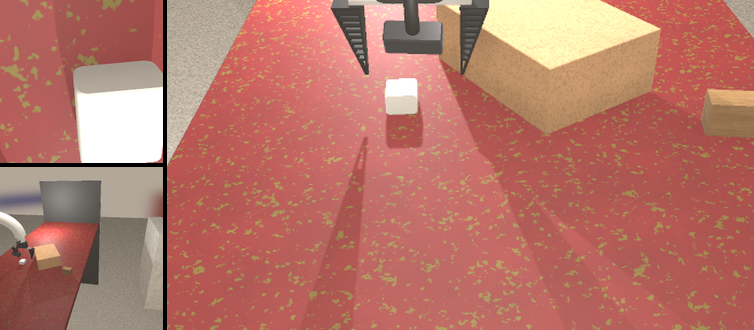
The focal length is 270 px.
If I'm looking through this camera, how far away is the plug at pixel (121, 114)?
Answer:
about 10.4 centimeters
Distance between the plug at pixel (121, 114) and the spot at (21, 47) please
Answer:
about 4.9 centimeters
how far is it the spot at (119, 130) to the spot at (44, 114)
Answer:
about 4.0 centimeters
Camera distance of the spot at (162, 128)?
Answer:
about 11.0 centimeters
Check whether the distance from the camera to the spot at (113, 68) is below 5.1 centimeters.
Answer:
nope
Could you work out the distance between the spot at (91, 12) and the spot at (77, 46)?
Answer:
about 1.5 centimeters
In this picture, how far from the camera is the spot at (119, 130)?
Answer:
about 10.7 centimeters
Work out how far the spot at (44, 114) is from the camera's viewpoint.
Answer:
about 13.0 centimeters
